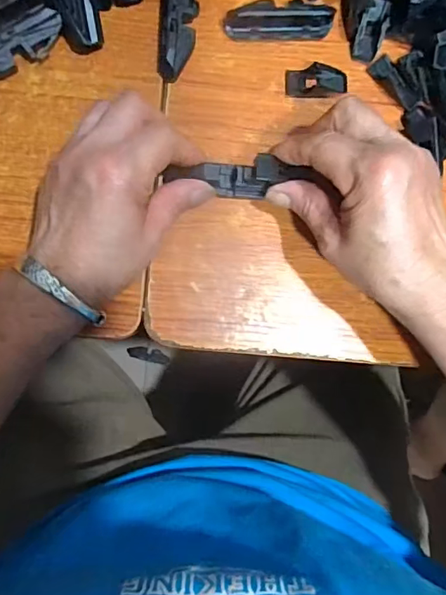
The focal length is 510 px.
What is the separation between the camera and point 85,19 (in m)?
0.320

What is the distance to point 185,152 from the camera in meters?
0.304

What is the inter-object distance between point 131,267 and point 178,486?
184 millimetres

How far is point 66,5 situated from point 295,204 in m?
0.195

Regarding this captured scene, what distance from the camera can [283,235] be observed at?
343 mm

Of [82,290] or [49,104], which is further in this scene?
[49,104]

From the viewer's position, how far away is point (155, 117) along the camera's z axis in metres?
0.293

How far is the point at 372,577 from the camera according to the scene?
253 millimetres

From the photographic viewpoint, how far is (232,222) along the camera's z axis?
1.118 ft

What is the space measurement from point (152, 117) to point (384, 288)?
164 millimetres

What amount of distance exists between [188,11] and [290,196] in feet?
0.478

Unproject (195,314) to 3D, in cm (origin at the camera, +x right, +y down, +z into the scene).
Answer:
(-1.8, 1.1, 33.3)

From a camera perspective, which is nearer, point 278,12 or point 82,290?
point 82,290

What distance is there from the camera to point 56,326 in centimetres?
27.7

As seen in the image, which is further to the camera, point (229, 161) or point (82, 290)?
point (229, 161)

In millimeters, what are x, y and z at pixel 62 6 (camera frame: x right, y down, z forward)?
(-104, -188, 322)

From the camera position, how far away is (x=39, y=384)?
0.442 metres

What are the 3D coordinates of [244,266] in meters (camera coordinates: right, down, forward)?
(0.014, -0.021, 0.339)

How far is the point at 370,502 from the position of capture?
0.426 metres

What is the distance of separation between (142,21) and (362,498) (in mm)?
407

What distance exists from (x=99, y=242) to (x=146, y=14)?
18.2 cm
